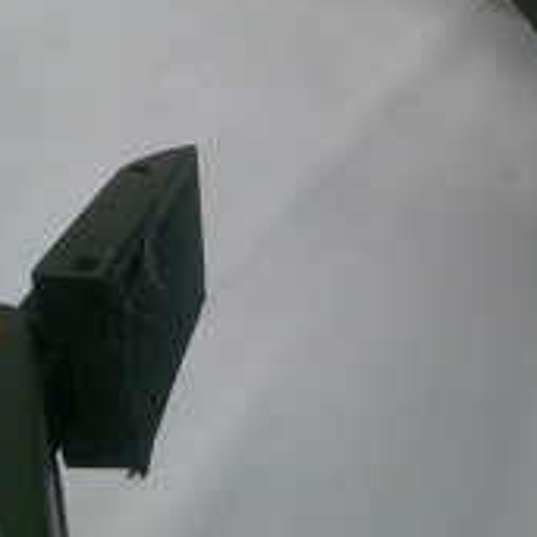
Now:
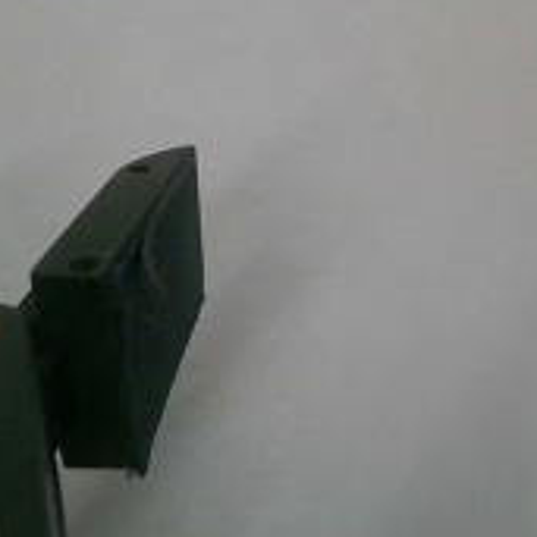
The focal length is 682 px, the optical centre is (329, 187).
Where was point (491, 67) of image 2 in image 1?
[419, 304]
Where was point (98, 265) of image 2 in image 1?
on the gripper
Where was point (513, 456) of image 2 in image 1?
out of view
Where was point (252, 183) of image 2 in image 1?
[197, 499]
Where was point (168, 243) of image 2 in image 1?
on the gripper
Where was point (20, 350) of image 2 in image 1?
on the gripper
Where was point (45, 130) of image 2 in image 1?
out of view
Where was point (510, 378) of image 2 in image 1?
out of view
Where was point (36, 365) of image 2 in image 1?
on the gripper
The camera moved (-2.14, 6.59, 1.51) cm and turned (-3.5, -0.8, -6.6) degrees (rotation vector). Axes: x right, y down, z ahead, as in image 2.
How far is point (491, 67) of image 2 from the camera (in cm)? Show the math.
Same point in image 1: (419, 304)
Lens distortion: small
Without the rotation = (419, 304) rotated by (3.5, 0.8, 6.6) degrees = (416, 272)
Shift in y = 272 - 67 = 205 px
Pixels from centre = 272 - 187 = 85 px
Depth = (focal length * move down - pixels from centre * move ahead) / shift = (682 * 6.59 - 85 * 1.51) / 205 = (4494.38 - 128.35) / 205 = 4366.03 / 205 = 21.3 cm
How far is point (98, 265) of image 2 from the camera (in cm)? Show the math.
Same point in image 1: it moves with the camera, so can't triangulate
Depth by eye ≈ 7.2 cm
